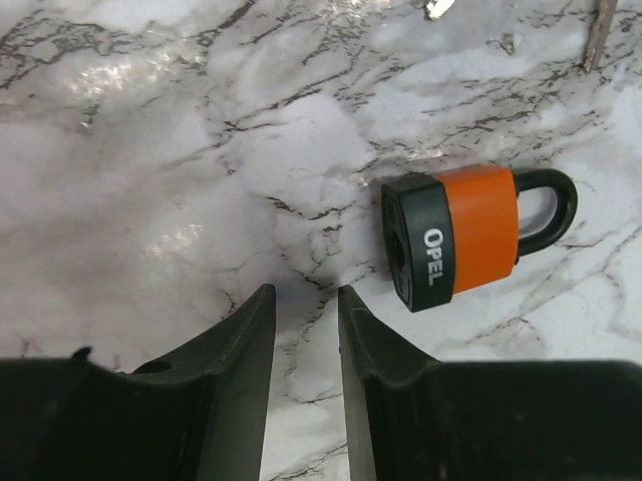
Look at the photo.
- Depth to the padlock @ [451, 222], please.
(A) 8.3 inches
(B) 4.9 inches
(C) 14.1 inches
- (B)
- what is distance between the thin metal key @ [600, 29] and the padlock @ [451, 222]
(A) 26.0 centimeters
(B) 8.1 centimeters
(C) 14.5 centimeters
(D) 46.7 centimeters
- (B)
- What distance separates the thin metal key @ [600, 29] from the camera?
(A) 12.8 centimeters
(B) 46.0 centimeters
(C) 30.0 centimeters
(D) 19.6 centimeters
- (A)
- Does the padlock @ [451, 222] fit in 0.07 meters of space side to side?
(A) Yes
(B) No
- (A)
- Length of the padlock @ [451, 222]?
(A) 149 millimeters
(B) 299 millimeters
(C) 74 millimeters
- (C)
